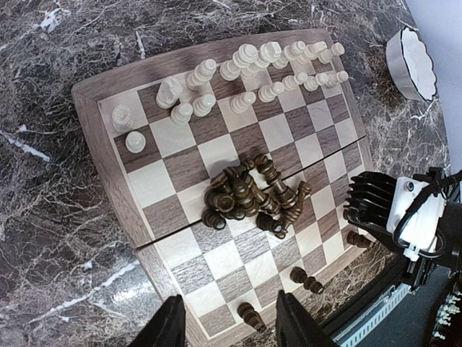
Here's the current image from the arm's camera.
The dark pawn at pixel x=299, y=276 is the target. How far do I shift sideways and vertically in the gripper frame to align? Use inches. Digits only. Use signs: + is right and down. 2.9, 4.0
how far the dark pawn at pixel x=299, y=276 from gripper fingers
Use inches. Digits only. 6.5
